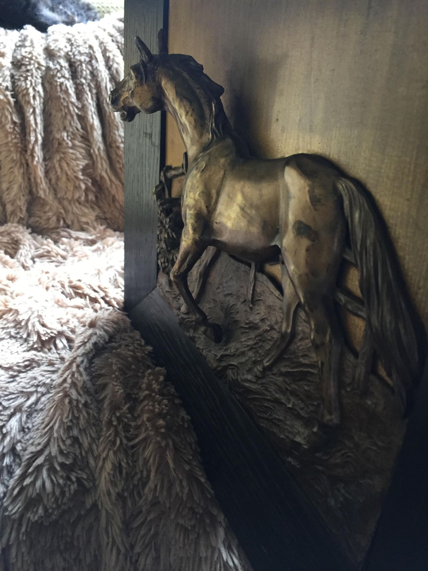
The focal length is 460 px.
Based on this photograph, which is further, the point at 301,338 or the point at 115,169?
the point at 115,169

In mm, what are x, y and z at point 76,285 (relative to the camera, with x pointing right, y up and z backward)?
(-239, 0, -792)

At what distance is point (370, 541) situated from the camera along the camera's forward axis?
286 millimetres

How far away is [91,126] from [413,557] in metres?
1.00

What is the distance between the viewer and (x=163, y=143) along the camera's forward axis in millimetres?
586

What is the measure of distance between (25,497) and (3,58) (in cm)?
90

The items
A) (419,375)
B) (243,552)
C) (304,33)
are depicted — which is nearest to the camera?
(419,375)

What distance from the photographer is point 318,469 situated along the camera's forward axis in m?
0.33

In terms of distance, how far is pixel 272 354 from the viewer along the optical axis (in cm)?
37

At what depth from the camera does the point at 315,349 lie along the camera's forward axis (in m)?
0.32

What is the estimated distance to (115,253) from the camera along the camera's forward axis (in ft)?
3.15

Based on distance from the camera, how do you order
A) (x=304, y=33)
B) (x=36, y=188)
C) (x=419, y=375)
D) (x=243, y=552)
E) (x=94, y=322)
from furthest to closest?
(x=36, y=188), (x=94, y=322), (x=243, y=552), (x=304, y=33), (x=419, y=375)

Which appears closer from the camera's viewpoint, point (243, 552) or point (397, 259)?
point (397, 259)

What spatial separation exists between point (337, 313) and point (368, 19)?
0.19 metres

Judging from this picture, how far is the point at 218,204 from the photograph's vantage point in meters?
0.40

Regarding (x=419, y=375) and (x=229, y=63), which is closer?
(x=419, y=375)

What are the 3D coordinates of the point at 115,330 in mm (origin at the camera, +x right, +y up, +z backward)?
(-148, -68, -688)

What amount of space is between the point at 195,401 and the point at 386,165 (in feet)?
1.09

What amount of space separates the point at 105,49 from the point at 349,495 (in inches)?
40.2

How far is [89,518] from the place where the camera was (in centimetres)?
44

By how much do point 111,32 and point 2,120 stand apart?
0.31 metres

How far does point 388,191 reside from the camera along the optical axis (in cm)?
28

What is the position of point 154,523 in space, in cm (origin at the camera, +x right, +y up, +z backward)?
(-6, -22, -43)
